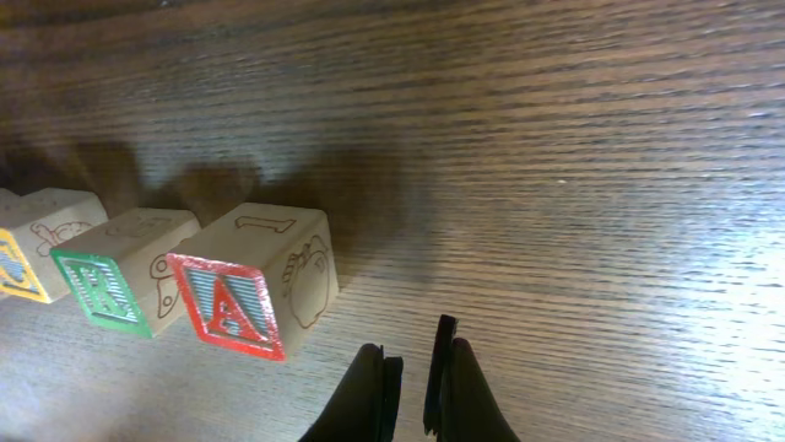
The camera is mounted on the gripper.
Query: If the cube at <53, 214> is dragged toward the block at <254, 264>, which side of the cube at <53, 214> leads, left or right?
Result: Right.
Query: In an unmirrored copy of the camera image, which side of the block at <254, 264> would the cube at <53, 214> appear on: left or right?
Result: Left.
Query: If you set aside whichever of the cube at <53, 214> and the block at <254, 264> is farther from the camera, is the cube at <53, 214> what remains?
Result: No.
